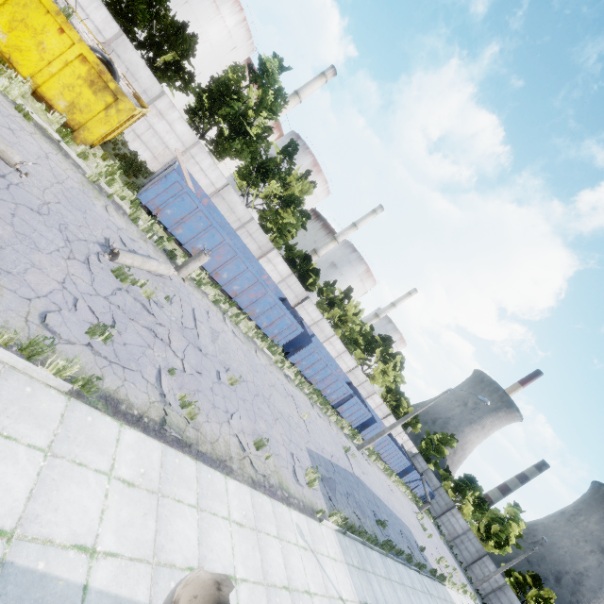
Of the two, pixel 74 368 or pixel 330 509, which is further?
pixel 330 509

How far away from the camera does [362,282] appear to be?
217 feet

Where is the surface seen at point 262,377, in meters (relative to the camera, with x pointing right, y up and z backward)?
(-1.86, -3.56, -14.31)

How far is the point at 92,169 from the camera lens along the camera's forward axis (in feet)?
37.4

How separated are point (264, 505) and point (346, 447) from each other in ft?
42.9

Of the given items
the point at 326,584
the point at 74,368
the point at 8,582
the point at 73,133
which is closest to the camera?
the point at 8,582

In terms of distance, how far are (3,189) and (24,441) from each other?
5.66 m

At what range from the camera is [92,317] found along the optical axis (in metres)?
6.48

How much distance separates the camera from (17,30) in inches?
379

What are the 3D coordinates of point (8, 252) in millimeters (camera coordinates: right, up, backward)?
(-5426, 915, -5574)

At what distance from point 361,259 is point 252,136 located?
46089 mm

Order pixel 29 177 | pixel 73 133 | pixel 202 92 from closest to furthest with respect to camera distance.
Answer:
pixel 29 177
pixel 73 133
pixel 202 92

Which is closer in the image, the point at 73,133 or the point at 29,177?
the point at 29,177

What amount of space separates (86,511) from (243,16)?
53.2m

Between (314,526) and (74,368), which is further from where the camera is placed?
(314,526)

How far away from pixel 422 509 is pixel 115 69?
4669cm

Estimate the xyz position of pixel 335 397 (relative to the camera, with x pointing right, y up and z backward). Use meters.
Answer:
(2.73, -7.81, -24.61)

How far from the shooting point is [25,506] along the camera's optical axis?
11.7 ft

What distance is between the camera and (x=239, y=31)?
40094 millimetres

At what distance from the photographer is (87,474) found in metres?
4.41

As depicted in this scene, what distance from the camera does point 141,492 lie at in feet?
16.4

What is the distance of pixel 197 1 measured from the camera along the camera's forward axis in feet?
120

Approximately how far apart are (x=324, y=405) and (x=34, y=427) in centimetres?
2051
